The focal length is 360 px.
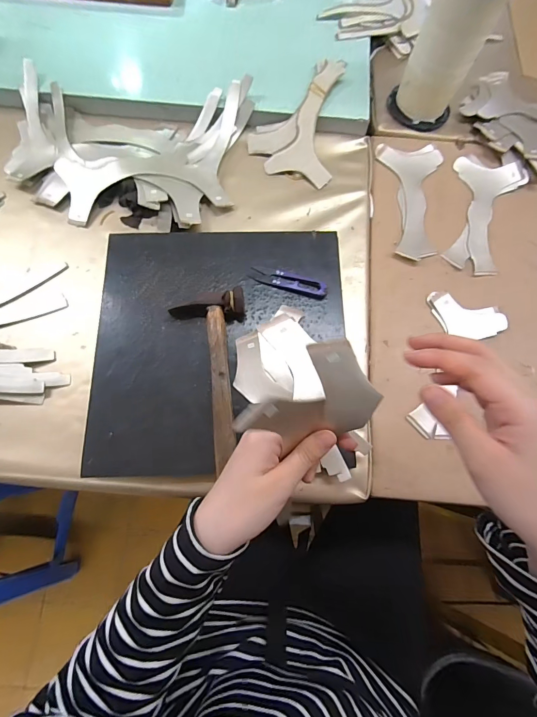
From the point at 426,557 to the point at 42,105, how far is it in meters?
1.180

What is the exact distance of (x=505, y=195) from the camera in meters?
0.524

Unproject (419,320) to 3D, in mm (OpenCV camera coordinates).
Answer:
(197, -49, 473)

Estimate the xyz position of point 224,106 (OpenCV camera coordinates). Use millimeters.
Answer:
(-64, -362, 521)

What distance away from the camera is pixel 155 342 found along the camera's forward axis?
0.431 m

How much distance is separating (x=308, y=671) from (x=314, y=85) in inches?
28.08

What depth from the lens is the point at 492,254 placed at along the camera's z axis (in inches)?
19.65

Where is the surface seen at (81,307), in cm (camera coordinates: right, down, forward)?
(-23.9, -6.5, 46.4)

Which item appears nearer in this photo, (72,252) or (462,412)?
(462,412)

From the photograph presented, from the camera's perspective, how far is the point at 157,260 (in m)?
0.457

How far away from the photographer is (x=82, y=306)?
46.4cm

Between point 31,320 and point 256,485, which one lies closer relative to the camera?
point 256,485

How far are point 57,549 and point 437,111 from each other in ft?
3.961

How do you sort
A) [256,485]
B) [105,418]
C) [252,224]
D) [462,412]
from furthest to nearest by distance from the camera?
[252,224] > [105,418] > [256,485] > [462,412]

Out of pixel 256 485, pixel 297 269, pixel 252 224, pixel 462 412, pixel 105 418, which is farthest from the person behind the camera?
pixel 252 224

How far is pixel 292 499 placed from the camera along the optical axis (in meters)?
0.400

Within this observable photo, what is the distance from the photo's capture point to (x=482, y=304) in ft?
1.565

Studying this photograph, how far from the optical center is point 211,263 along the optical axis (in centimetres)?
46.0

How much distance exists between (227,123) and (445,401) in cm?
49.1

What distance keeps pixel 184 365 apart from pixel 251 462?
0.198 meters

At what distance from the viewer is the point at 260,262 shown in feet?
1.512

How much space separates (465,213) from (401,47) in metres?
0.308
